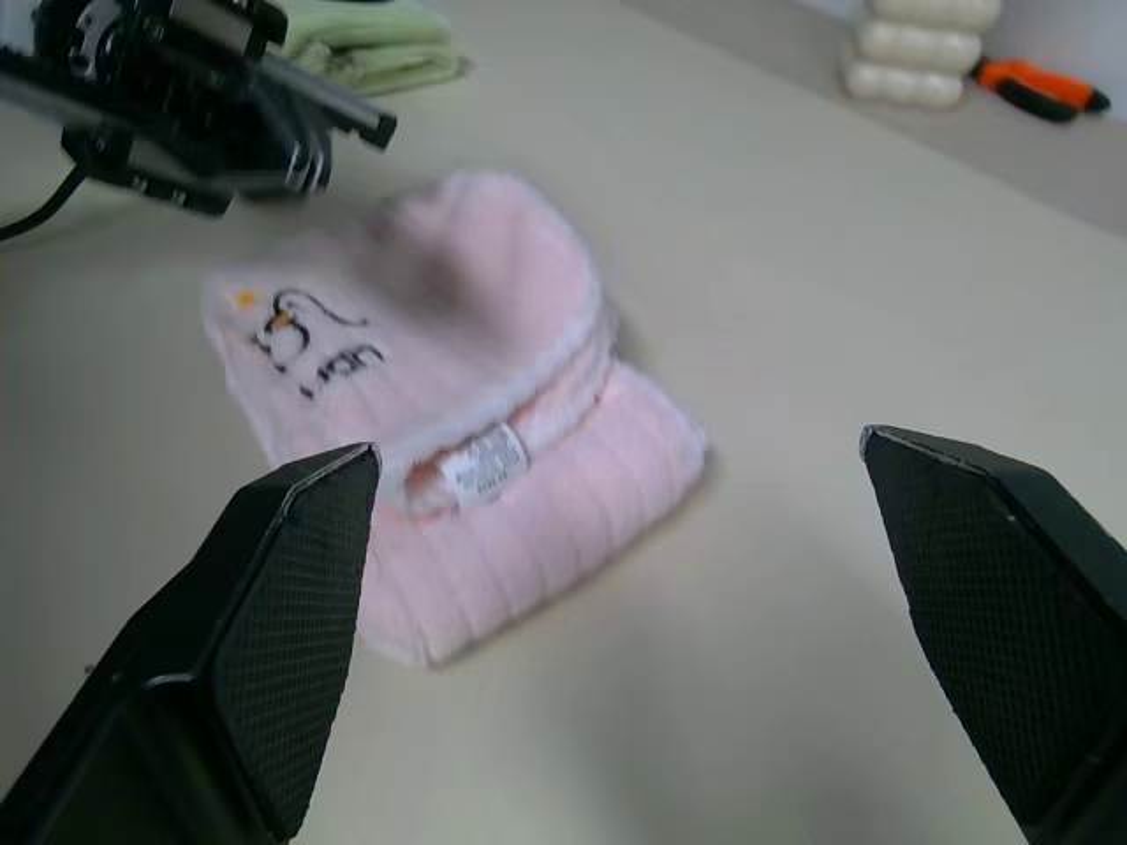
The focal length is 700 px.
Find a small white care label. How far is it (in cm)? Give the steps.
Pixel: (490, 462)
Endpoints: (449, 489), (522, 445)
Size in pixels = √((522 − 449)² + (489 − 445)²) = 85 px
True size ≈ 2.8 cm
Distance = focal length × true size ÷ size in pixels = 700 × 2.8 ÷ 85 = 23.1 cm
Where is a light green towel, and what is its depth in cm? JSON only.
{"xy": [377, 48], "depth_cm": 46.6}
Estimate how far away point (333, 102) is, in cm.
21.3
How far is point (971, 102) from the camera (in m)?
0.55
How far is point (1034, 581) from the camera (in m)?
0.07
